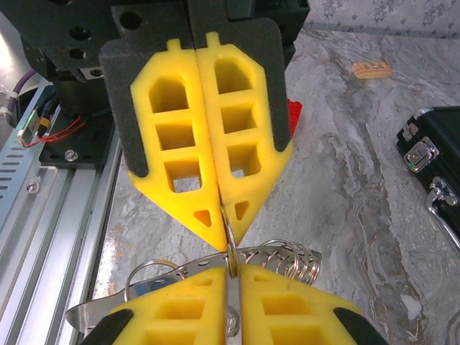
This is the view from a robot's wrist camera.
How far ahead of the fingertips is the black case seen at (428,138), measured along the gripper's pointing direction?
Approx. 0.239 m.
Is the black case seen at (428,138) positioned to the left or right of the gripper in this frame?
It's right for the black case seen at (428,138).
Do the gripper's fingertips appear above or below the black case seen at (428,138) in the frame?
The gripper's fingertips appear below the black case seen at (428,138) in the frame.
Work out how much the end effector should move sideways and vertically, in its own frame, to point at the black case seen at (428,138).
Move 0.230 m right and 0.030 m down.
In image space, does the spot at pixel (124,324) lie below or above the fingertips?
In the camera image, the spot at pixel (124,324) is below the fingertips.
